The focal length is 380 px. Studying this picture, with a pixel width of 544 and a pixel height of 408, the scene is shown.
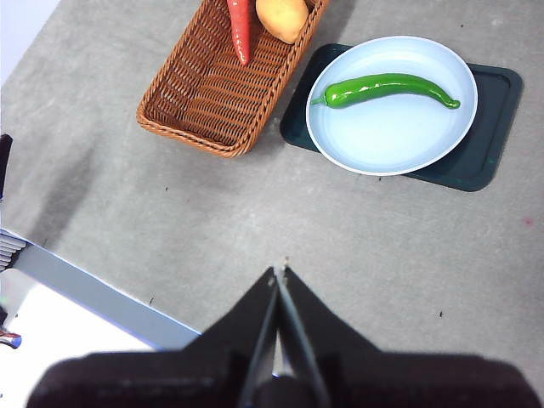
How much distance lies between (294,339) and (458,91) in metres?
0.451

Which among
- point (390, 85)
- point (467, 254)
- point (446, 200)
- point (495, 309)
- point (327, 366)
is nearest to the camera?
point (327, 366)

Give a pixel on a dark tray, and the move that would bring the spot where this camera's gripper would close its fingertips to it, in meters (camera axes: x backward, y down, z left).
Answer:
(490,140), offset (-0.319, -0.101, -0.241)

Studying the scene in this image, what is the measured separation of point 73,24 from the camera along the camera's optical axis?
2.523 ft

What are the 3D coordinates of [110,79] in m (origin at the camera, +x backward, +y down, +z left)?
(-0.677, -0.217, 0.295)

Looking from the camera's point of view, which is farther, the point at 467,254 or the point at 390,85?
the point at 390,85

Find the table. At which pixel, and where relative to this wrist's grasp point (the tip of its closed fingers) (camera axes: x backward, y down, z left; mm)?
(383, 254), offset (-312, 29, -118)

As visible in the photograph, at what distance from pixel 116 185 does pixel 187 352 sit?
58.2 centimetres

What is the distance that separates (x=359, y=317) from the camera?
0.420 metres

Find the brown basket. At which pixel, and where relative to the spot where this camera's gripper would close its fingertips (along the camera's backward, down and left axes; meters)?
[204, 110], offset (-0.450, -0.167, 0.112)

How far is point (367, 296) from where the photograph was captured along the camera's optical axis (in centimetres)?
42.5

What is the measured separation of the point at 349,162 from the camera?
473mm

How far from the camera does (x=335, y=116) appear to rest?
50.8 cm

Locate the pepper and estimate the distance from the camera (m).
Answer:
(385, 87), 0.478 m

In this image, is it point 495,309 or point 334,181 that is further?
point 334,181

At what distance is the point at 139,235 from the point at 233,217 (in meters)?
0.143

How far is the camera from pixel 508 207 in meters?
0.414

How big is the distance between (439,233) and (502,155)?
115mm

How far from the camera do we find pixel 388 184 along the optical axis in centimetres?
46.4

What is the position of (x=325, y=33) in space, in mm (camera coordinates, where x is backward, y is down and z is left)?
(-573, -252, -69)

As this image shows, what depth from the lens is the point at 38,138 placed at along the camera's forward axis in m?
0.680

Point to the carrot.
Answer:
(241, 34)

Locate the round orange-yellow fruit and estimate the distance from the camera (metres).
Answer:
(282, 16), 0.519 metres
